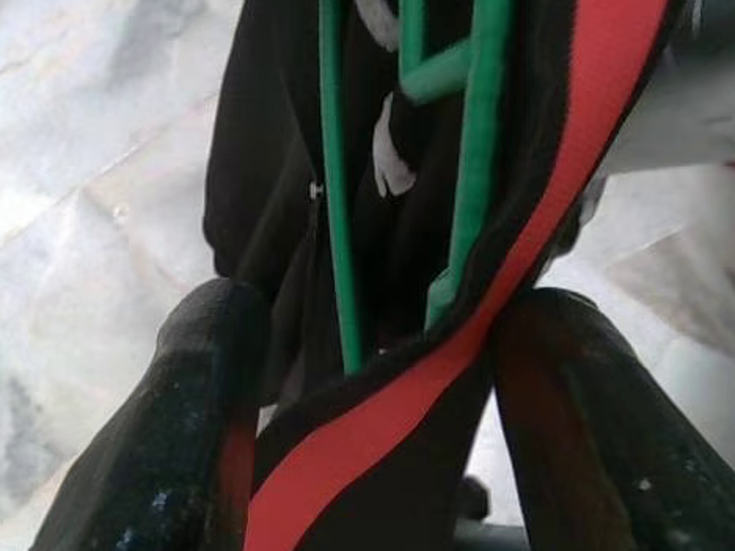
[request] Which is the far one, the spot at (41, 189) or the spot at (614, 0)?
[reply] The spot at (41, 189) sits farther back.
[request] The spot at (151, 168) or the spot at (0, 438): which one is farther away from the camera?
[reply] The more distant is the spot at (151, 168).
[request] At what distance from the camera does the spot at (696, 273) appear, in centimetres?
[reply] Looks like 90.0 centimeters.
[request] Measure the straight-line distance from the spot at (696, 273) to the spot at (41, 189). Measure in centimetres.
[reply] About 87.4 centimeters apart.
[request] From where this photo was taken, how far away is the spot at (68, 306), in centimetres?
[reply] The depth is 72.1 centimeters.
[request] What's the distance from my viewpoint to the spot at (106, 121), in centimetres?
[reply] 78.9 centimeters or so.
